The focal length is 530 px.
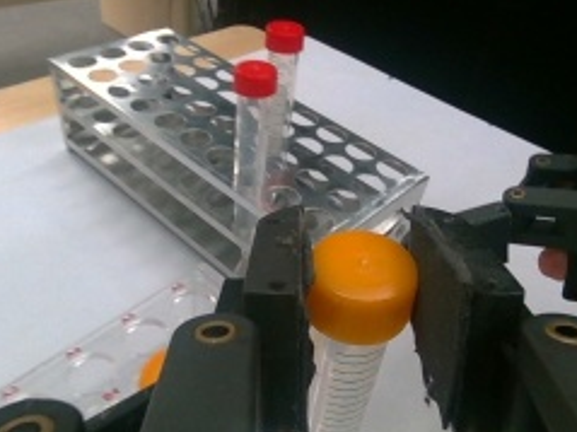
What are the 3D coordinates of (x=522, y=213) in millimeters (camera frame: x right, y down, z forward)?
(81, -1, 179)

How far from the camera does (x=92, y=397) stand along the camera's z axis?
0.183 m

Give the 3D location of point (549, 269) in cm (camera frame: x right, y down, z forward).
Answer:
(9.6, 2.0, 18.9)

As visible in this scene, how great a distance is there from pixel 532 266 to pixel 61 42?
2198 millimetres

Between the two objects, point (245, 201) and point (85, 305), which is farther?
point (85, 305)

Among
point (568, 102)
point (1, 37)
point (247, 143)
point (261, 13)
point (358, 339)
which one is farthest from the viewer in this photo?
point (1, 37)

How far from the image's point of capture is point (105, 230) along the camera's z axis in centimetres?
34.7

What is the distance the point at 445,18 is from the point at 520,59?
183 millimetres

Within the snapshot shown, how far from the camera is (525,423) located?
0.235ft

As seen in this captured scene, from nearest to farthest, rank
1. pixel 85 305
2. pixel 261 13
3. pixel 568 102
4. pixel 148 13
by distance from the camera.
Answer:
1. pixel 85 305
2. pixel 568 102
3. pixel 261 13
4. pixel 148 13

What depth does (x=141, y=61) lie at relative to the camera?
373mm

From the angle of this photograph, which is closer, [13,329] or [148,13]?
[13,329]

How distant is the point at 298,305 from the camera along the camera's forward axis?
0.080m

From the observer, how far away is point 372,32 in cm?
125.5

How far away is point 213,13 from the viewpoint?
1811 mm

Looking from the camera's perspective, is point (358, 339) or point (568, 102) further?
point (568, 102)

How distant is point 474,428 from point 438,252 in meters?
0.030

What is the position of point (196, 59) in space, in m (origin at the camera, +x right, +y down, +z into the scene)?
(-0.067, -0.114, 0.390)

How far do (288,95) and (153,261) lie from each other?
132 millimetres

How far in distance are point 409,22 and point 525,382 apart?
1218 mm

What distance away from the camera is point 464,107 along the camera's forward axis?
1160 millimetres

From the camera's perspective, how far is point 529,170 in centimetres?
19.5

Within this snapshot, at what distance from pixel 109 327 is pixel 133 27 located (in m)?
2.095
